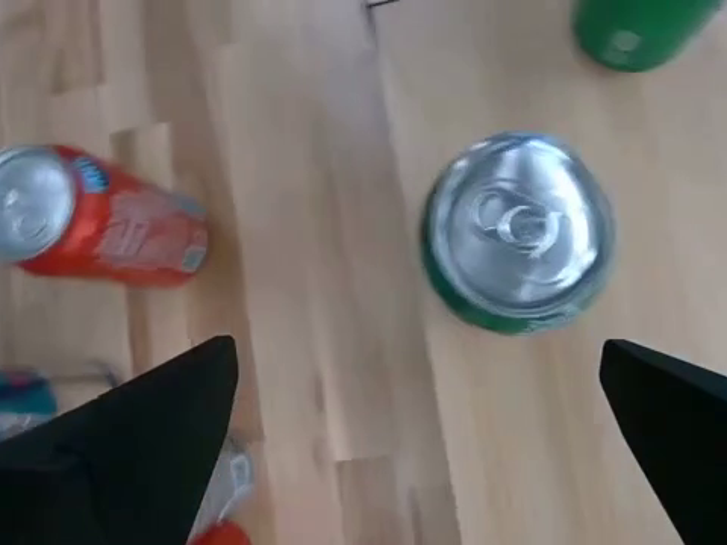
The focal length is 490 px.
### I need the actual distance from the point at [708, 189] to the point at [582, 424], not the on-screen one. (Unit: centimetres)
14.0 cm

### Judging from the image, how far is the point at [227, 470] from the point at [100, 34]? (Unit: centimetres)
33.2 cm

### The point at [655, 373] from the point at [358, 32], distance? (Unit: centimetres)
32.3 cm

### What depth does the camera see the point at [708, 189] at? (Unit: centimetres)
24.9 cm

### the depth at the point at [227, 470]? (Unit: centimetres)
30.5 cm

